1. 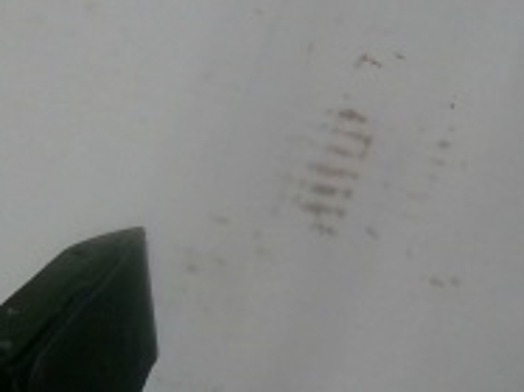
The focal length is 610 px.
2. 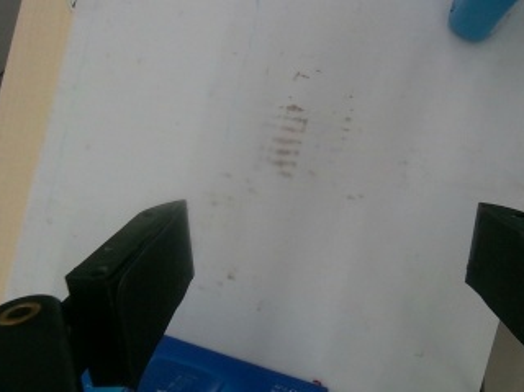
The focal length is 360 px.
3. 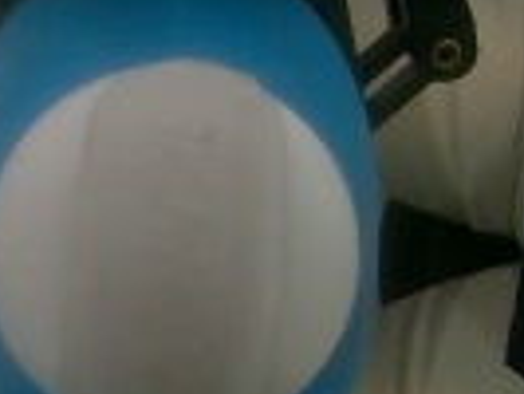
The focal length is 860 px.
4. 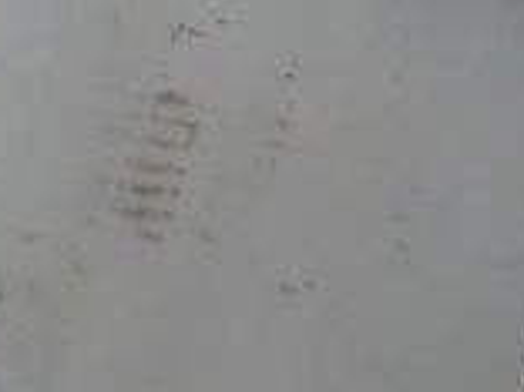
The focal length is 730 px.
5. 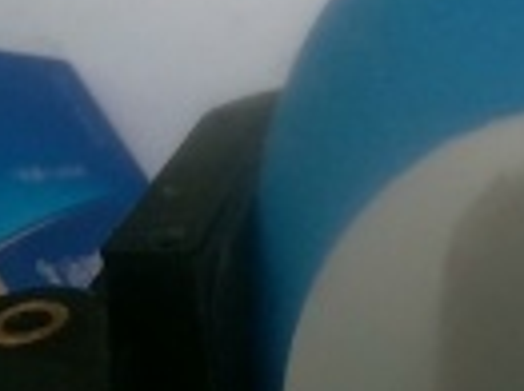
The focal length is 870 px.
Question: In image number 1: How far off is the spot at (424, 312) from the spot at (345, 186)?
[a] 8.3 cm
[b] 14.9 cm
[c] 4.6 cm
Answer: a

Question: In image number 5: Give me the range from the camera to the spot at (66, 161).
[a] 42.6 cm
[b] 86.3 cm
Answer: a

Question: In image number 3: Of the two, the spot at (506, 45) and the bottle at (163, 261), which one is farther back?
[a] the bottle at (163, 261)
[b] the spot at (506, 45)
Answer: b

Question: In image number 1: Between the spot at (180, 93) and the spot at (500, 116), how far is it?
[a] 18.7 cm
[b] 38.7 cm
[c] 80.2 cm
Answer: a

